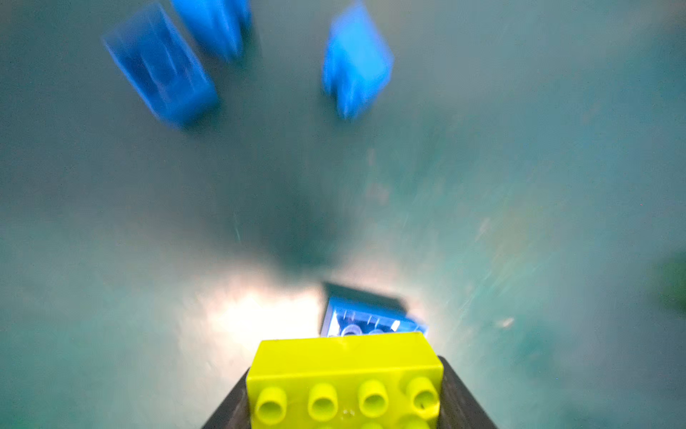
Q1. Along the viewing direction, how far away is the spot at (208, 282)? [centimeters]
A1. About 15.8cm

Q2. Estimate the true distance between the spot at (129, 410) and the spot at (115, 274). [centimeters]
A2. About 8.7cm

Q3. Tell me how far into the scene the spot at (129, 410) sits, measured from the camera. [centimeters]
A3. About 15.9cm

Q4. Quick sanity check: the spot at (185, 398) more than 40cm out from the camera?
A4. No

